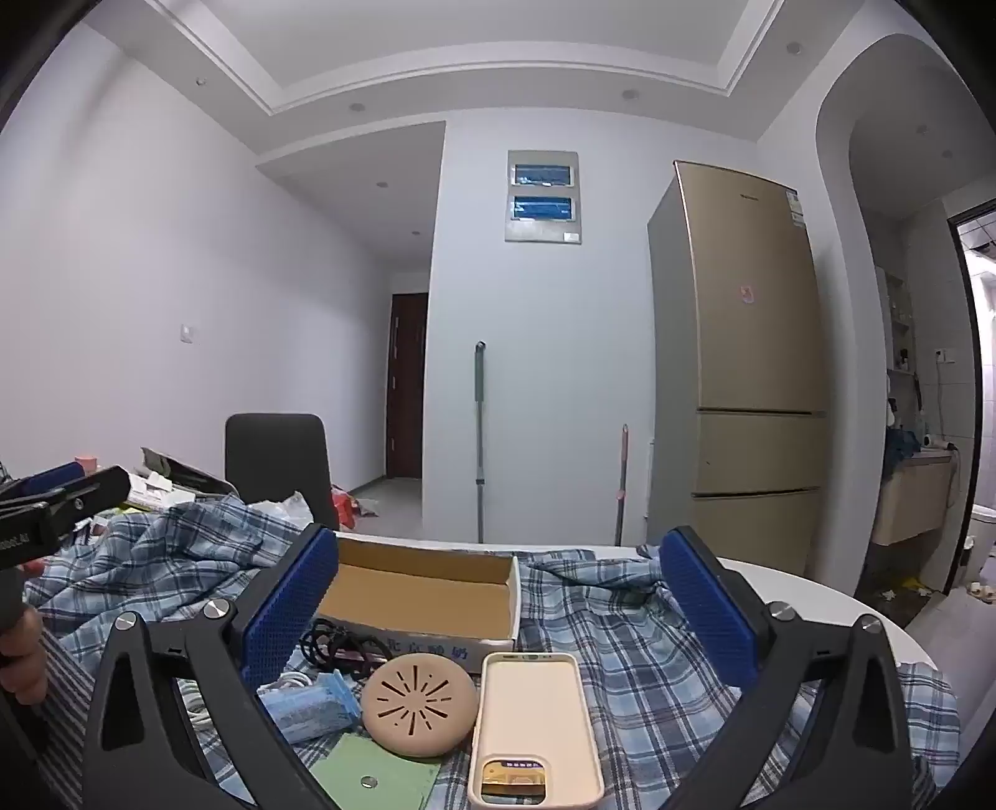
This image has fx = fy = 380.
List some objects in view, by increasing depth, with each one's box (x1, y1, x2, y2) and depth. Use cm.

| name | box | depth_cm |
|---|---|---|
| blue tissue pack | [260, 671, 361, 745] | 17.8 |
| round beige slotted disc | [360, 653, 478, 758] | 19.3 |
| beige phone case | [468, 652, 604, 810] | 20.6 |
| black coiled cable | [299, 618, 393, 679] | 26.1 |
| open cardboard box | [317, 536, 520, 674] | 37.9 |
| gold refrigerator | [647, 162, 828, 574] | 96.3 |
| dark gray chair | [225, 413, 339, 530] | 105.4 |
| gray electrical panel box | [505, 150, 581, 244] | 148.6 |

